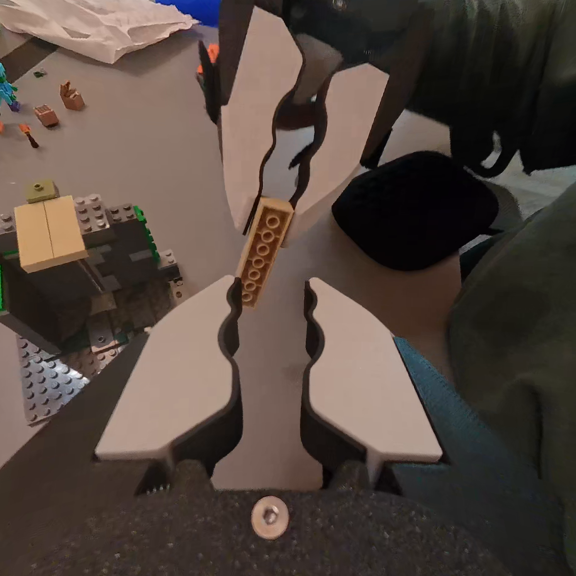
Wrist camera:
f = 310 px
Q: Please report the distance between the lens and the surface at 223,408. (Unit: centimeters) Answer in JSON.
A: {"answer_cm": 6.9}
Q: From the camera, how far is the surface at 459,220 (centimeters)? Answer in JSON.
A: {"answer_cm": 33.0}
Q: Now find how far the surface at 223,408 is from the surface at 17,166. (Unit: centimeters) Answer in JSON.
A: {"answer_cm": 39.7}
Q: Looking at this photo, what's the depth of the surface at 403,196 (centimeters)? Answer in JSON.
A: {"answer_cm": 33.9}
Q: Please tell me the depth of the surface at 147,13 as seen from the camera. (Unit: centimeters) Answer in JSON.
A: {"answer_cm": 46.2}
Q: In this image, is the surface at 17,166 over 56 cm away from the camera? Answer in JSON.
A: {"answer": false}
